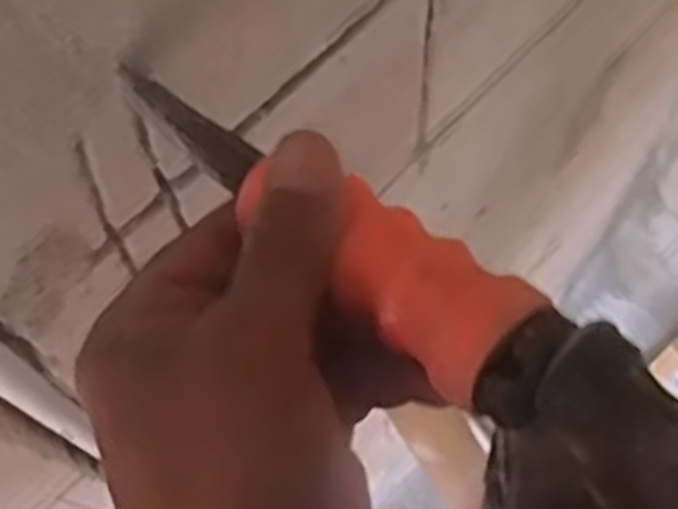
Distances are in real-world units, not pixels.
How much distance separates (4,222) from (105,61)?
66 millimetres

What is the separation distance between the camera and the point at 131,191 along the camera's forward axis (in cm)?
39.5

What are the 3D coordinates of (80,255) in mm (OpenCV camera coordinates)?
(-97, 1, 396)

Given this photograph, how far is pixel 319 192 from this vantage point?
255 mm

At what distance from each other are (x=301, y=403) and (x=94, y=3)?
131mm

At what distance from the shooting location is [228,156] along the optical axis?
30.4cm

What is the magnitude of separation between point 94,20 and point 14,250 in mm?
97

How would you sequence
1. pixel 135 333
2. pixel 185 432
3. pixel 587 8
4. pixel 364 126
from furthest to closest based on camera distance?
pixel 587 8 > pixel 364 126 > pixel 135 333 > pixel 185 432

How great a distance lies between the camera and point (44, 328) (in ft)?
1.364

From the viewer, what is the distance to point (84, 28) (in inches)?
11.94

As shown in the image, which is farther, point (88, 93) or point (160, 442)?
point (88, 93)

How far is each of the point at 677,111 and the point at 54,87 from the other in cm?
121.5

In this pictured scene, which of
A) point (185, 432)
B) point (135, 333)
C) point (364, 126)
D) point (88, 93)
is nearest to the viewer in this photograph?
point (185, 432)

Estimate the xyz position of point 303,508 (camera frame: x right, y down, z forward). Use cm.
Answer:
(-0.8, 6.1, 25.1)

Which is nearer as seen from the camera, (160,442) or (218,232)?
(160,442)

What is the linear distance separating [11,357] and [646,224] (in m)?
1.472

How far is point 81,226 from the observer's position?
383mm

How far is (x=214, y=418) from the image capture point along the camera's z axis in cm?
24.0

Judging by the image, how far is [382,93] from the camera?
1.621ft

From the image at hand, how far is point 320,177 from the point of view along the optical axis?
0.839ft

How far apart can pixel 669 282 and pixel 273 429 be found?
1.702 m

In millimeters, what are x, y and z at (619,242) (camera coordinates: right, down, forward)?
(498, -22, 1848)

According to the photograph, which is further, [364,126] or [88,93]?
[364,126]
